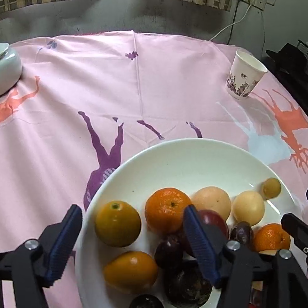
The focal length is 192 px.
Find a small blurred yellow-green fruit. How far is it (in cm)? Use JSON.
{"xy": [271, 187], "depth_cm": 18.1}
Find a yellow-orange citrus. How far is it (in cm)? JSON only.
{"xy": [118, 222], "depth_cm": 14.3}
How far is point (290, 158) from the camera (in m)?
0.244
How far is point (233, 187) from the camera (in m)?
0.206
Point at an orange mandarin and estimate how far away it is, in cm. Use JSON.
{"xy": [167, 213], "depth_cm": 15.6}
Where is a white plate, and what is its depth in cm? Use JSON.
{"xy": [162, 153], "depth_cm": 20.1}
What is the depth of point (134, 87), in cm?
31.6
